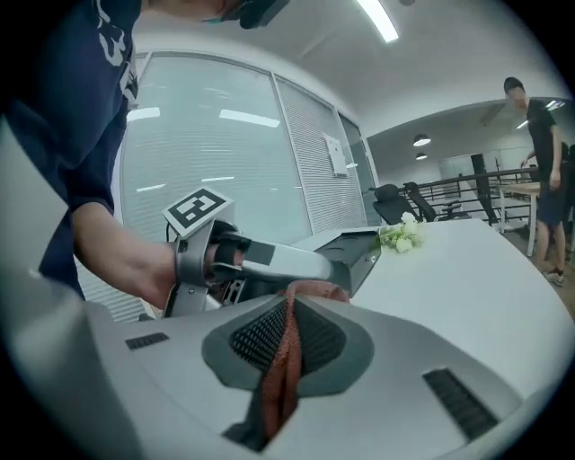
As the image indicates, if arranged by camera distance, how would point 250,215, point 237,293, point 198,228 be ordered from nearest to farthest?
point 198,228 < point 237,293 < point 250,215

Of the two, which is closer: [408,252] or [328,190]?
[408,252]

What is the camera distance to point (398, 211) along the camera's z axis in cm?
97.7

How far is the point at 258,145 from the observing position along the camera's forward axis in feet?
2.731

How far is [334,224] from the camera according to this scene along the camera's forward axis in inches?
50.44

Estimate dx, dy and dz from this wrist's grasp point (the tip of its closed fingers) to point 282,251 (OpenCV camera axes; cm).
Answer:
(0.0, -3.4, 0.7)

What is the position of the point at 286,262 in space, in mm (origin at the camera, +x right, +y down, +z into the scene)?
(-3, 28, 108)

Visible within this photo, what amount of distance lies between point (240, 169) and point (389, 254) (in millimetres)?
848

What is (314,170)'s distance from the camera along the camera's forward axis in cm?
115.8

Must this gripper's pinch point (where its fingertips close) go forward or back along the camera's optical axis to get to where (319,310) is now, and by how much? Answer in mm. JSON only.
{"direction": "back", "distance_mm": 27}

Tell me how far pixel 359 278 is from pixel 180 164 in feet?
2.905

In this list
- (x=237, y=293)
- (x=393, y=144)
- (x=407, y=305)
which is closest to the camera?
(x=237, y=293)

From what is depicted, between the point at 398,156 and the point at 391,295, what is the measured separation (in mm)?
4382

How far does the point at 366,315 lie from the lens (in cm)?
6.7

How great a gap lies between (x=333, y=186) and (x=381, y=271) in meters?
1.184

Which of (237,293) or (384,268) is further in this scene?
(384,268)

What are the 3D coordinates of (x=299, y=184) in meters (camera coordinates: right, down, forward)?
(0.073, -0.345, 1.031)

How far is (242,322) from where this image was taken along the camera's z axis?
0.064 meters

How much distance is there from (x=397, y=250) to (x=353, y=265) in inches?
10.23

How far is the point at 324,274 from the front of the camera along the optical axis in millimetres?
109

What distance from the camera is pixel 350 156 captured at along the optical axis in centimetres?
171.5

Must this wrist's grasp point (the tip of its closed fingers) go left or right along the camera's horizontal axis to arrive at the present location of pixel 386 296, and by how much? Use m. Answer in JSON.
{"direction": "right", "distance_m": 0.197}

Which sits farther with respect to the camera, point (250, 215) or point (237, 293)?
point (250, 215)

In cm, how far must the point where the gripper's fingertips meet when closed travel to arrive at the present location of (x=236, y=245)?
5.8

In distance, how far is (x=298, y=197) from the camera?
3.337 feet

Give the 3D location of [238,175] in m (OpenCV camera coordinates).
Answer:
(-0.306, -0.314, 0.746)

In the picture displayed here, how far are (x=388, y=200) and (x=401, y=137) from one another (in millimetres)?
3440
